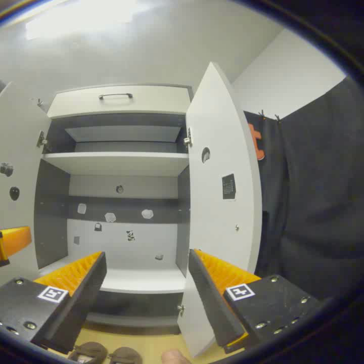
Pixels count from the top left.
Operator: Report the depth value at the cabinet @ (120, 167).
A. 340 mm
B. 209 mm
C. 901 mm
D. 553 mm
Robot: D.
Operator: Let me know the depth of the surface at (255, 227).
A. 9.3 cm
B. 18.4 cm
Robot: B.
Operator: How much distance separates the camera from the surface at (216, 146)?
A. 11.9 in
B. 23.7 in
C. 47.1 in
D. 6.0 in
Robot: A.
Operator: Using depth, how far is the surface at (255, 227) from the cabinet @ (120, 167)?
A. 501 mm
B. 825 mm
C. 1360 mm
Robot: A.
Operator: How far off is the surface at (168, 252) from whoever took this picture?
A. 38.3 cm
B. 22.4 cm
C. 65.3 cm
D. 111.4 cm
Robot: C.
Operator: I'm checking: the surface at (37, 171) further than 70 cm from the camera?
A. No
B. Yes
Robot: A.
